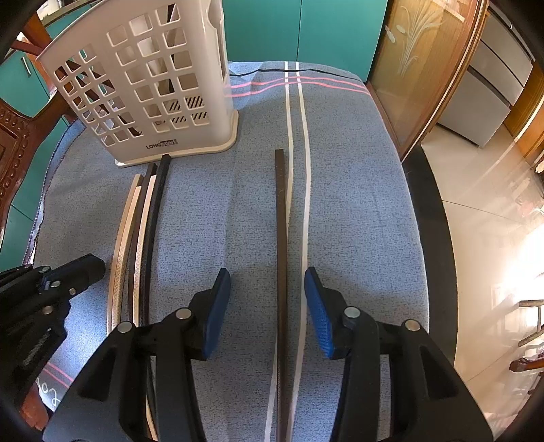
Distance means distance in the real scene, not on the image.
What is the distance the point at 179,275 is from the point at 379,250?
0.433ft

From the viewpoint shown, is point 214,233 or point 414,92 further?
point 414,92

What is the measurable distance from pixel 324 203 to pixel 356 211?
23 millimetres

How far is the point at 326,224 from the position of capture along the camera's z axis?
135 millimetres

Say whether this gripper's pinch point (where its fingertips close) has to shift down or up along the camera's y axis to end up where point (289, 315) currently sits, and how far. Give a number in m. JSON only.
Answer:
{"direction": "down", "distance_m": 0.019}

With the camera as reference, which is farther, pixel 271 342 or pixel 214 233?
pixel 214 233

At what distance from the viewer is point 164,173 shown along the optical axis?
0.524ft

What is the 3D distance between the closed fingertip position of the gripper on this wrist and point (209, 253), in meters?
0.043

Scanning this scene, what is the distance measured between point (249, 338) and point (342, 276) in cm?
6.7

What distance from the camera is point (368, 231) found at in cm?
12.8

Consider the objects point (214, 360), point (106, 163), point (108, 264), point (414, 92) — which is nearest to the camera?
point (214, 360)

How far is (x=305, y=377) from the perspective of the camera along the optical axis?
0.095 meters

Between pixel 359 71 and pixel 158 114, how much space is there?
122.8cm

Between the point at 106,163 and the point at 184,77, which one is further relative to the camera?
the point at 106,163

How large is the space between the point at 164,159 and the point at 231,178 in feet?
0.227

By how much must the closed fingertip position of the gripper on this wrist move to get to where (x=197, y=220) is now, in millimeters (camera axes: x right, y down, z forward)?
(-52, -36, 13)

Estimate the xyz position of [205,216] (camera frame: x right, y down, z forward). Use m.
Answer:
(-0.045, -0.003, 0.143)

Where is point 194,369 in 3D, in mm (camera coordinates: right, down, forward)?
(-46, 92, 99)

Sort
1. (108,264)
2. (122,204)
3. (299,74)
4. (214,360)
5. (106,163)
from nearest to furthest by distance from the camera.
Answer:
(214,360)
(108,264)
(122,204)
(106,163)
(299,74)

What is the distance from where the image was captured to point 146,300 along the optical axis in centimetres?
11.7

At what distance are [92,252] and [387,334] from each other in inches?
8.36

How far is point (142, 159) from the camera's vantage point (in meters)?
0.168

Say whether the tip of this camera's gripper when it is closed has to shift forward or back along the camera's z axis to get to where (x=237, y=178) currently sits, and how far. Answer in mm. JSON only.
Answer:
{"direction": "forward", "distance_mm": 26}

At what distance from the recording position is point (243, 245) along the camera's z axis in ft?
0.437

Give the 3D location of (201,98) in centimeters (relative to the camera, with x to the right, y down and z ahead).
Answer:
(-4.9, -8.8, 12.6)

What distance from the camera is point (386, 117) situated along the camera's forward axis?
0.791 metres

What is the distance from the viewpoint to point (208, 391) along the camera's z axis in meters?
0.092
